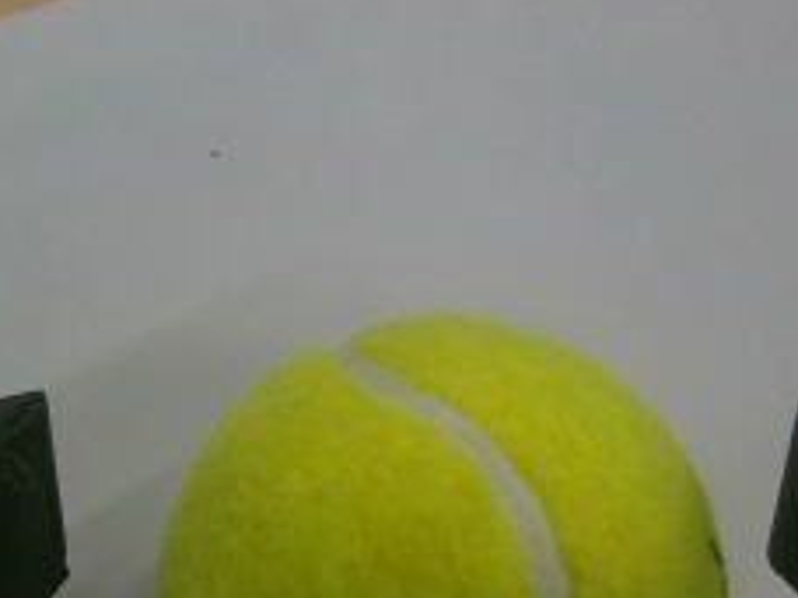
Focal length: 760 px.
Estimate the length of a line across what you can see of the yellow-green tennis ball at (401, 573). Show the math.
True size ≈ 5.8 cm
Opposite edges: (159, 573), (722, 573)
Apparent size = 722 - 159 = 563 px
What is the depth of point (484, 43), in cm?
19.1
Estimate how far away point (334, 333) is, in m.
0.148
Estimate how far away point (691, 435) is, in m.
0.157
